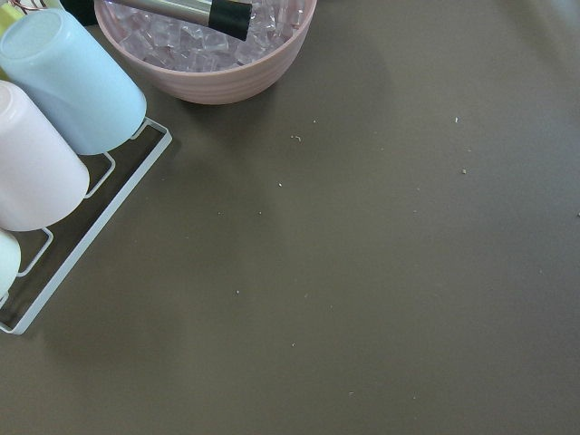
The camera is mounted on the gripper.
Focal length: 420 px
Judging by eye, the surface at 153,254 is 385 millimeters from the camera.
Weighing the surface at 76,403 against the surface at 193,169 for camera distance, the nearer is the surface at 76,403.
The distance from the camera to the surface at 140,140 comes out to 423 millimeters.
In this image, the depth of the surface at 169,264 is roughly 381 millimeters.
